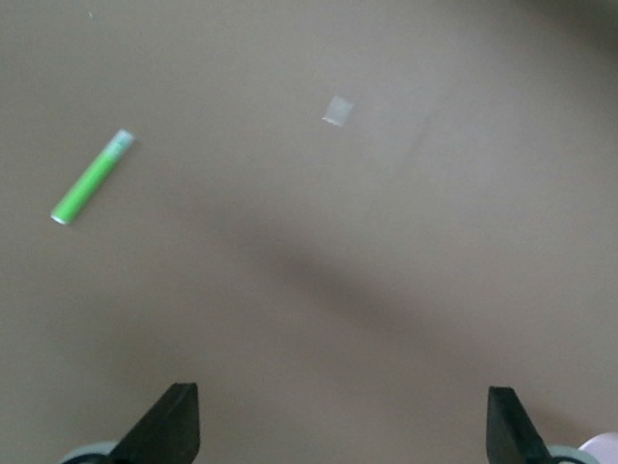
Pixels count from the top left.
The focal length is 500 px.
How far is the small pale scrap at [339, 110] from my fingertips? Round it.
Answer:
17 inches in a straight line.
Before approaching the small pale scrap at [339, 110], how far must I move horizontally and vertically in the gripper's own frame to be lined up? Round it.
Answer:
It's 1 inch to the left and 5 inches up in the gripper's frame.
